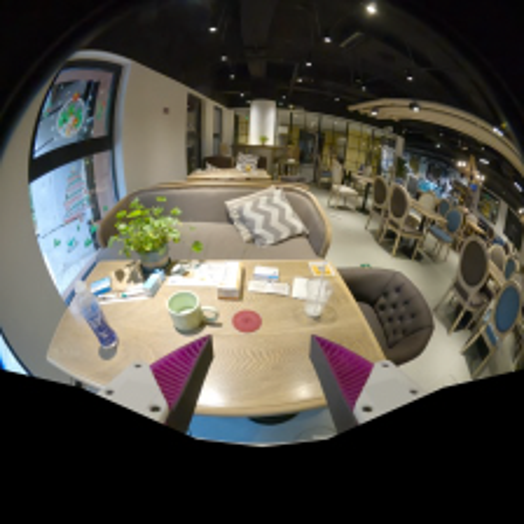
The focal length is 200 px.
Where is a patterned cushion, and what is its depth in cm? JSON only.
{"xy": [265, 216], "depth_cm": 147.2}
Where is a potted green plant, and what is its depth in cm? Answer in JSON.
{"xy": [146, 230], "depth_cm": 66.1}
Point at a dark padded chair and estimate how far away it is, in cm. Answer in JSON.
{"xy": [394, 307], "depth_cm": 89.3}
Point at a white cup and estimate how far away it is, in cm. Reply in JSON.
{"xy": [314, 295], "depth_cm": 59.5}
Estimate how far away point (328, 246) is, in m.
1.343
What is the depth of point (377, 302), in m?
1.012
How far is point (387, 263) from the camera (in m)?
2.299
